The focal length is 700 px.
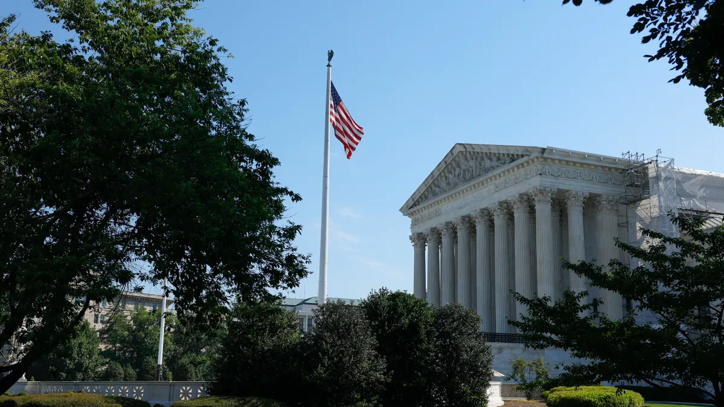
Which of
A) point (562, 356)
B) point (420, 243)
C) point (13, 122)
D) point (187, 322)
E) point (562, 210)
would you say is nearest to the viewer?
point (13, 122)

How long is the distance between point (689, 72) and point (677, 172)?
45153 mm

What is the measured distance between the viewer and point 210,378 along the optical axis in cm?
3294

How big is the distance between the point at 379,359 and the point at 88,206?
13.4 meters

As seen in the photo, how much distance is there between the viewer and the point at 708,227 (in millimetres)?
53938

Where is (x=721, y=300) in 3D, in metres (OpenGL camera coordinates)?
(9.75, -2.63, -18.97)

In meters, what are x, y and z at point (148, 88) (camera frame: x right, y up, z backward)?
(-6.35, 3.41, -20.80)

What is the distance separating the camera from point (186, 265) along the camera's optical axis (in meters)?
22.3

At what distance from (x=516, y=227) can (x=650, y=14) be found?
44.6 metres

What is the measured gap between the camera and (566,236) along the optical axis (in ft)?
193

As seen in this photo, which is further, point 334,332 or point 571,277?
point 571,277

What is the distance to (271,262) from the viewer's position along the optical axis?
2289cm

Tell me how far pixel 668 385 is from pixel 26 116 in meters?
39.2

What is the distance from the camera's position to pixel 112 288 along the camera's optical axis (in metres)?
19.0

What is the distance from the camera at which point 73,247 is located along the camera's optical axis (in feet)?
64.4

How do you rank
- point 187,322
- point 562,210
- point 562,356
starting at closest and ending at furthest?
point 187,322 < point 562,356 < point 562,210

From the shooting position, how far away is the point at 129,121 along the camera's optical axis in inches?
763

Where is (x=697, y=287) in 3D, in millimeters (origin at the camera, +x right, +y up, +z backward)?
(8850, -2226, -18453)

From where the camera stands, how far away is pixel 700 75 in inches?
474

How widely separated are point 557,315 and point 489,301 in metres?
40.9

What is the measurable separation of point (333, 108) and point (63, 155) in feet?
61.1

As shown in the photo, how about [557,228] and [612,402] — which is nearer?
[612,402]

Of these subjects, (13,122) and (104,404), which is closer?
(13,122)
